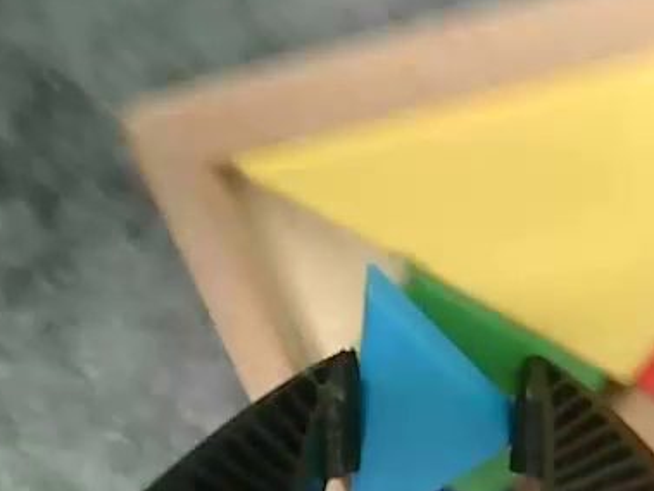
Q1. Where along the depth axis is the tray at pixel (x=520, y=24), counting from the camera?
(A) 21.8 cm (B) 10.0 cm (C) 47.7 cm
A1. (B)

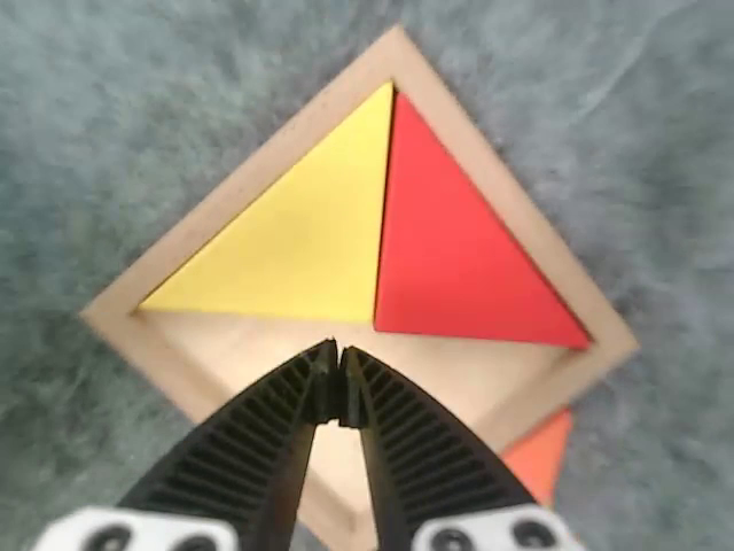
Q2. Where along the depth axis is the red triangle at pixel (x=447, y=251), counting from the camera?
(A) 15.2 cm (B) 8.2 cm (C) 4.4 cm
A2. (A)

